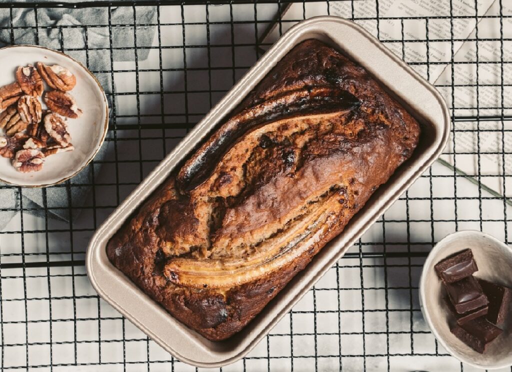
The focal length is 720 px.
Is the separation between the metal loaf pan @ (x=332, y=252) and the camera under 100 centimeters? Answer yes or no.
Yes.
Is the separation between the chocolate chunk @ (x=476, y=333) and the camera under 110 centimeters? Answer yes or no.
Yes.
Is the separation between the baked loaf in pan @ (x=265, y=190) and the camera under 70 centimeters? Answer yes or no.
Yes.
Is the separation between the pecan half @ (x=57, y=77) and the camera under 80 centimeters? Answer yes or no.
Yes.
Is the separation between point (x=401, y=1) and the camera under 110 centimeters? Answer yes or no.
Yes.
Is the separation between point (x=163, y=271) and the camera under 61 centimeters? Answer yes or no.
Yes.
